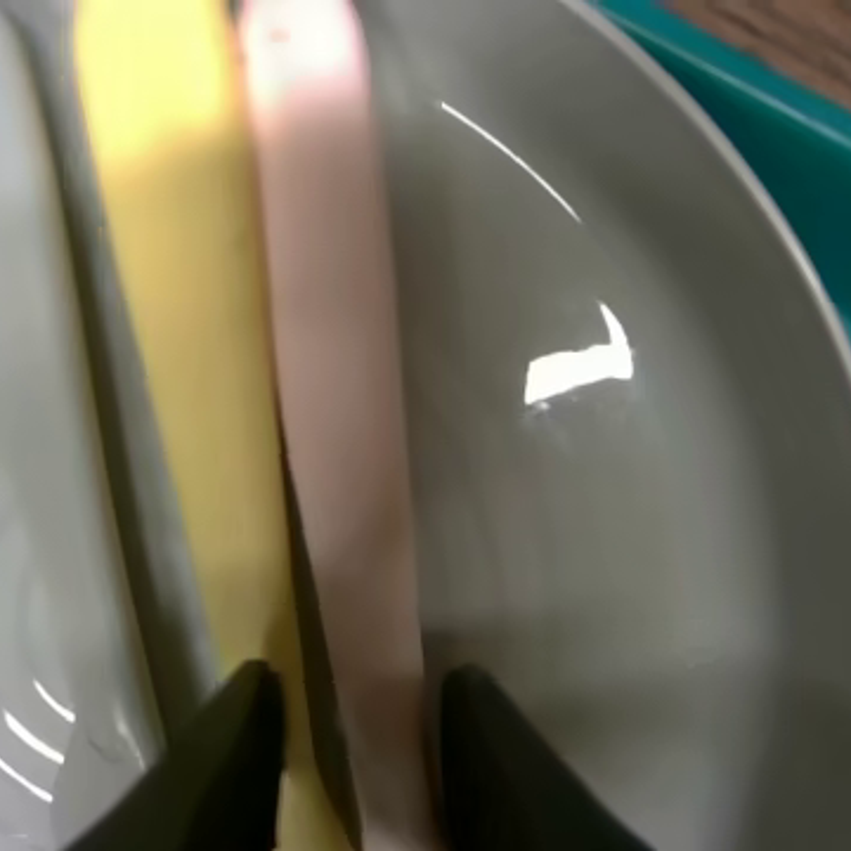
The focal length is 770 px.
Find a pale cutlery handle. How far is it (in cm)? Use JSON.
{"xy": [322, 355], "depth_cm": 9.0}
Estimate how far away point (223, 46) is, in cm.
8.7
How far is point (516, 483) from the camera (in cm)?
9.6
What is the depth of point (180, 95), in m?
0.088
